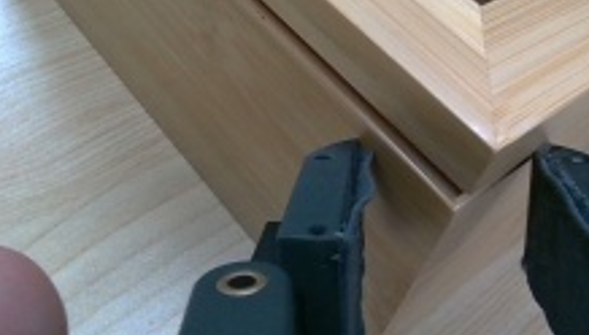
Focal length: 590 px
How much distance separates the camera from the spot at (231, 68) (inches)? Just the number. 5.0
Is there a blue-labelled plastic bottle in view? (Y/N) N
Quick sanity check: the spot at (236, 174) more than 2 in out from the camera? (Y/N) Y
